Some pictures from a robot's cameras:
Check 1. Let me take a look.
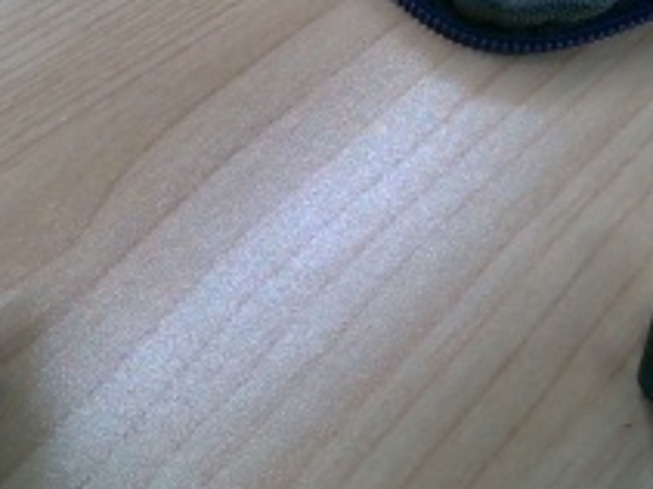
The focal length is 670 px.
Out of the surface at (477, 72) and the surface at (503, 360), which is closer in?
I'd say the surface at (503, 360).

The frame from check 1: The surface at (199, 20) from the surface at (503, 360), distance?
It's about 79 mm.

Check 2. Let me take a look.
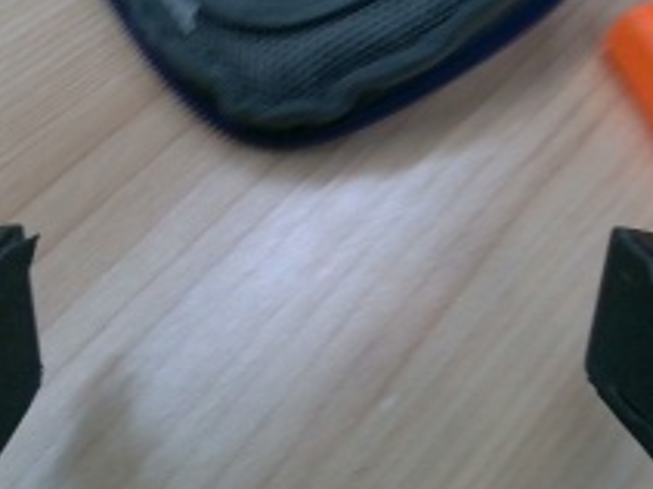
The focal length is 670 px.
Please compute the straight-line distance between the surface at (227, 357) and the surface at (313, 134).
That's roughly 49 mm.

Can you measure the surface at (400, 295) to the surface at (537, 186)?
Around 38 mm, point to point.

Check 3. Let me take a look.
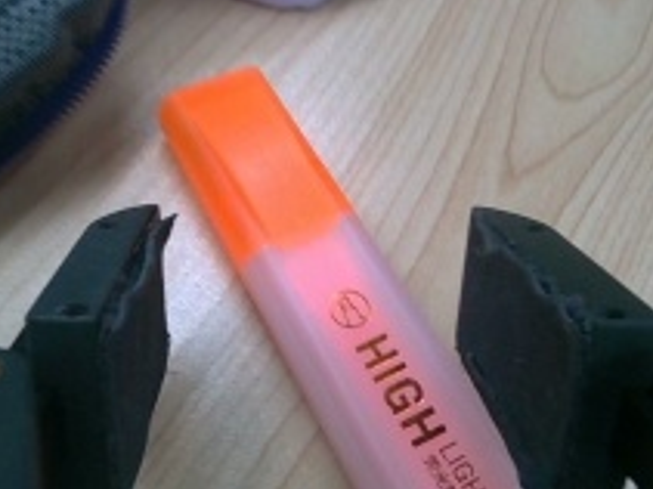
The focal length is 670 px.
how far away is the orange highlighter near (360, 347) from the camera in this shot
Approximately 112 mm.

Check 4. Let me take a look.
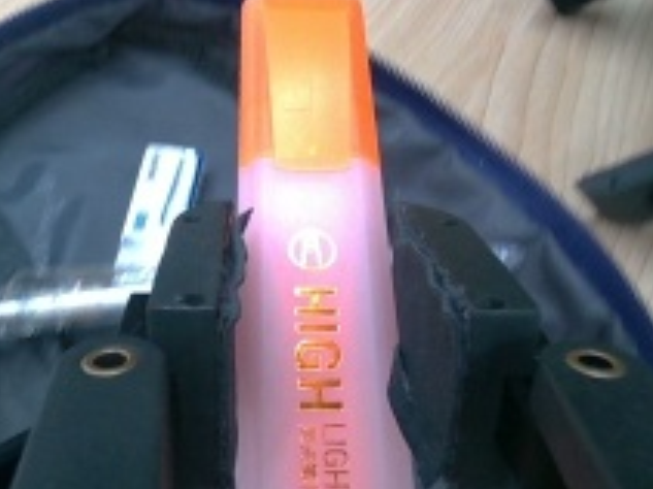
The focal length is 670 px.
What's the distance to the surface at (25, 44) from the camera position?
191 mm or so.

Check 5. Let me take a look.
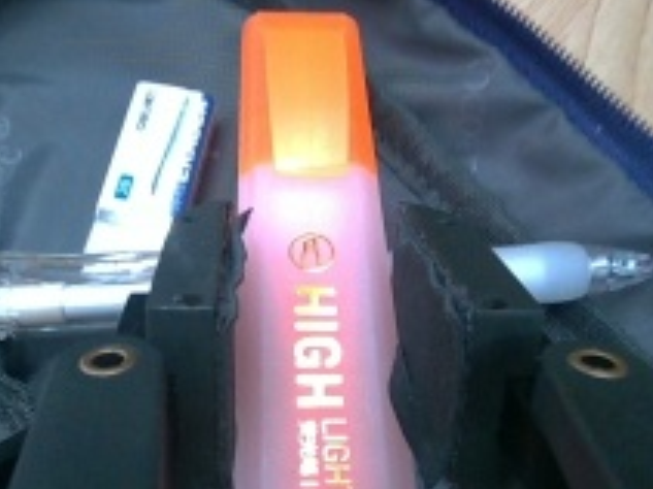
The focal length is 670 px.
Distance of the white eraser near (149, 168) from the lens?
That's 134 mm.

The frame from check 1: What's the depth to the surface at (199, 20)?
About 123 mm.

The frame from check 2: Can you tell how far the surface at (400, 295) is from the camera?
It's 129 mm away.

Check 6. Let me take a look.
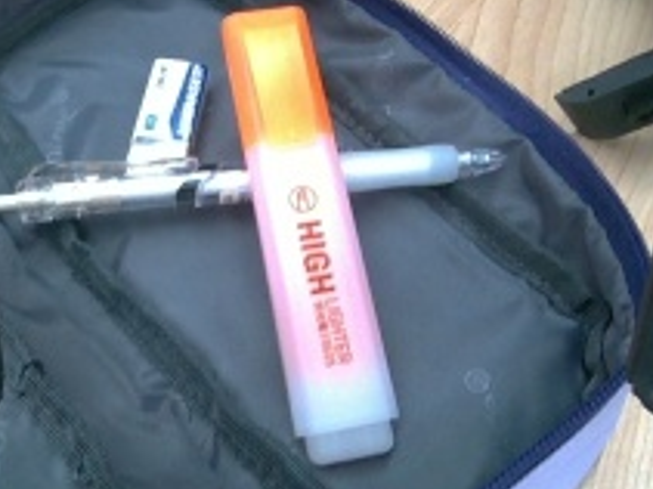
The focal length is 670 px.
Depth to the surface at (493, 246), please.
It's about 199 mm away.

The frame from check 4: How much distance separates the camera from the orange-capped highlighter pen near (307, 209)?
Depth: 111 mm.

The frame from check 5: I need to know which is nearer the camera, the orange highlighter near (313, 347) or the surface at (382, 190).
Closer: the orange highlighter near (313, 347)

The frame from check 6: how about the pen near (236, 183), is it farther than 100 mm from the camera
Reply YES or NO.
YES.

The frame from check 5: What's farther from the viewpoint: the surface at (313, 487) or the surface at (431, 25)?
Looks like the surface at (431, 25).

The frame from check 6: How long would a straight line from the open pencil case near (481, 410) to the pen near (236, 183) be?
I'd say 89 mm.

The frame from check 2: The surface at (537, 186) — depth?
About 142 mm from the camera.

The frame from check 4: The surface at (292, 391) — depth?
I'd estimate 96 mm.

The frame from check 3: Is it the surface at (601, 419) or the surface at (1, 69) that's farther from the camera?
The surface at (1, 69) is the farther one.

